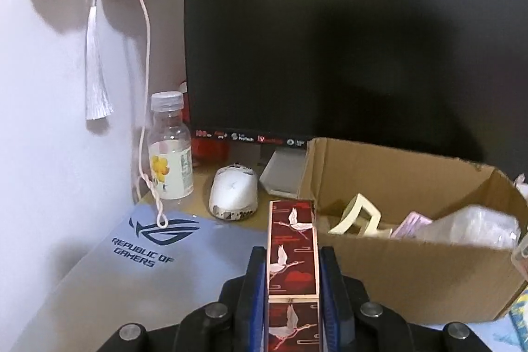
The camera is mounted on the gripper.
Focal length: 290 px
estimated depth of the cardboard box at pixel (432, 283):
7.2 in.
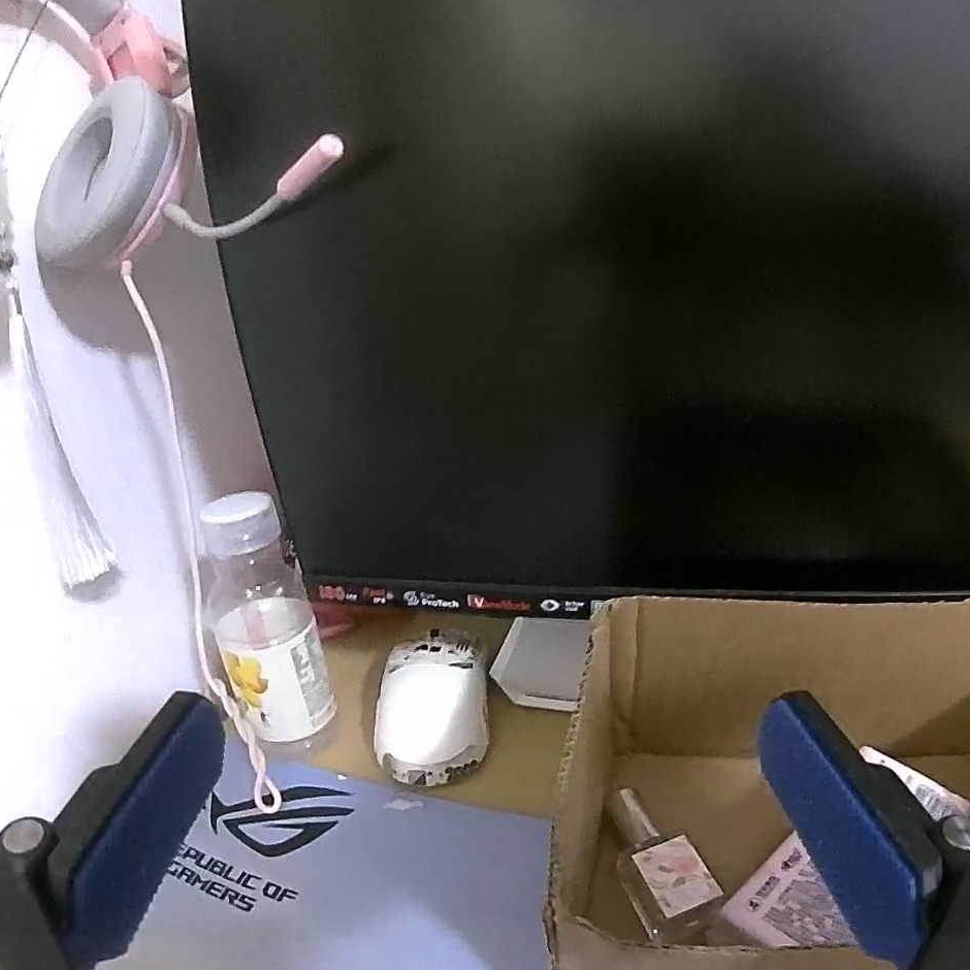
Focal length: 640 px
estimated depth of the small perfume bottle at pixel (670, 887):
8.3 in.
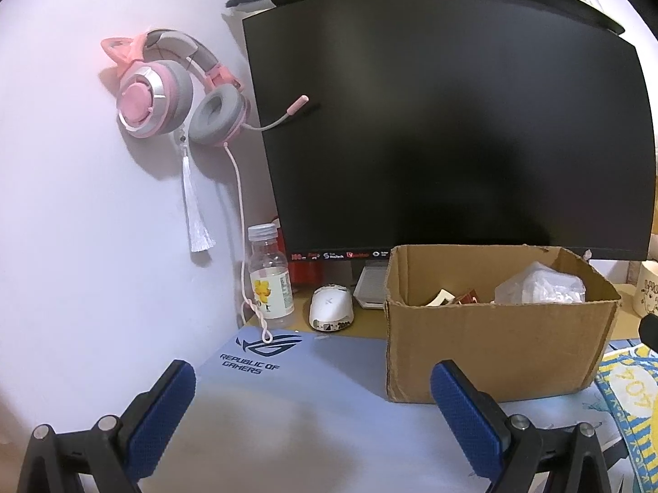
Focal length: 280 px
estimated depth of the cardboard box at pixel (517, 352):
6.7 in.
